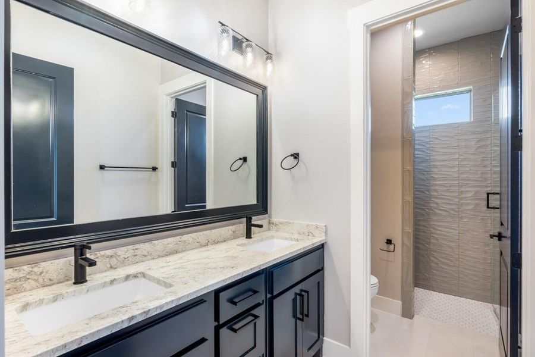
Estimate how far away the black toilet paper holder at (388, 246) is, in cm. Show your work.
Endpoints: (379, 248), (395, 248)
True size ≈ 15.4 cm
Size in pixels = 395 - 379 = 16 px
Focal length ≈ 270 px
Depth = focal length · true size / size in pixels = 270 · 15.4 / 16 = 259.9 cm
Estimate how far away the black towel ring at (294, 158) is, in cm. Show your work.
Endpoints: (280, 166), (299, 156)
True size ≈ 16.8 cm
Size in pixels = √((299 - 280)² + (166 - 156)²) = 21 px
Depth = focal length · true size / size in pixels = 270 · 16.8 / 21 = 216.0 cm
